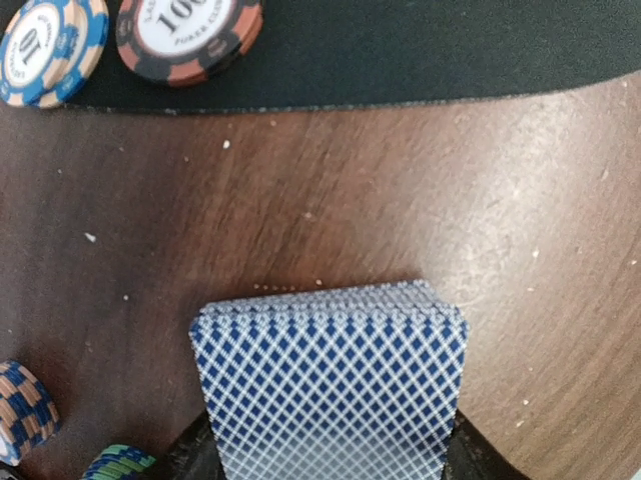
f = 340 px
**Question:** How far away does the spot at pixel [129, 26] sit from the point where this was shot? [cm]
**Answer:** ~6.3 centimeters

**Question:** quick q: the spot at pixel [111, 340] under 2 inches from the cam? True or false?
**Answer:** false

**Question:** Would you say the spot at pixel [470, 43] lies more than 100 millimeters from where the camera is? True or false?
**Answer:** false

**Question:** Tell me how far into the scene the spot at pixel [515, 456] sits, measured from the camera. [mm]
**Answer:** ~100 millimeters

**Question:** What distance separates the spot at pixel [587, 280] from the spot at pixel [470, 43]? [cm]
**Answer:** ~7.9 centimeters

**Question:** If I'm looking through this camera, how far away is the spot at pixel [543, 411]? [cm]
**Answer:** ~9.6 centimeters

